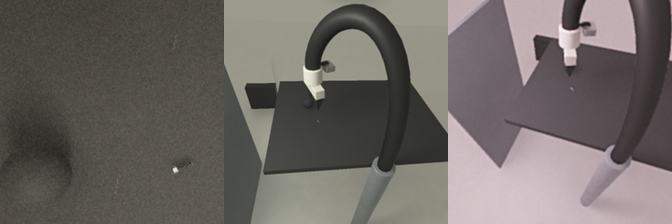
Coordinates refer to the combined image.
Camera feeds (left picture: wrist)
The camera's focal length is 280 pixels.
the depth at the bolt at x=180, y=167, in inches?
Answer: Around 10.3 in.
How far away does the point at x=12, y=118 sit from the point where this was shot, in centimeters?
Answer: Around 30.5 cm.
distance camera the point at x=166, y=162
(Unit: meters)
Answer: Around 0.269 m.
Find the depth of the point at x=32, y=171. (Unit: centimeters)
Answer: Around 24.0 cm.
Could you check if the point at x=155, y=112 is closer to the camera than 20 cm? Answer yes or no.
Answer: No.
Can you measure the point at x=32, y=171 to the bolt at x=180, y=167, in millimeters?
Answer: Around 126 mm.
